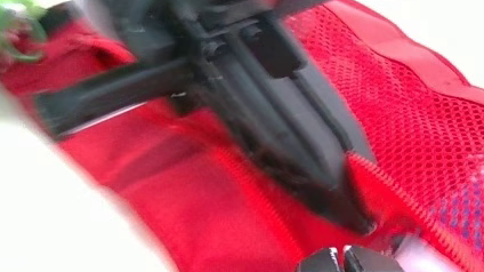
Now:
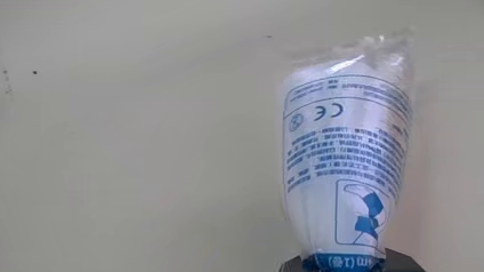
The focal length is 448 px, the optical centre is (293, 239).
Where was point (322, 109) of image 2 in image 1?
out of view
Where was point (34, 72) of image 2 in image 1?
out of view
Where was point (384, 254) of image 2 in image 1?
on the gripper
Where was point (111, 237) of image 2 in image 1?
out of view
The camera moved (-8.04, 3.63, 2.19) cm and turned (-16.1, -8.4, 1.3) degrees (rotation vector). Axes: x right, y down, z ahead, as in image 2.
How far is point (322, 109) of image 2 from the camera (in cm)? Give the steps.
In image 1: out of view, so can't triangulate
Depth by eye ≈ 9.6 cm
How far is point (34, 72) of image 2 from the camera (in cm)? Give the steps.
In image 1: out of view, so can't triangulate
Depth by eye ≈ 14.8 cm
